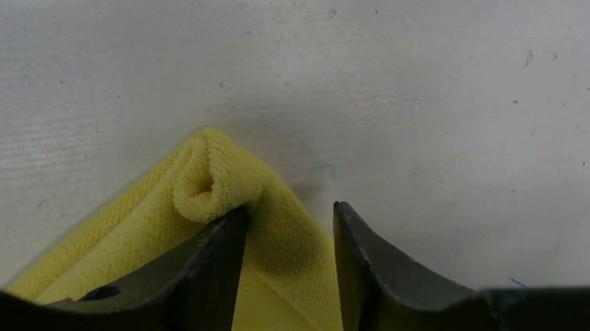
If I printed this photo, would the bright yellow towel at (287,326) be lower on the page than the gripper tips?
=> yes
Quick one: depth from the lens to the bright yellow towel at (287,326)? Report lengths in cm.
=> ~17.9 cm
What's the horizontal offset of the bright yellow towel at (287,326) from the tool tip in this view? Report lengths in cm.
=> 0.3 cm to the left
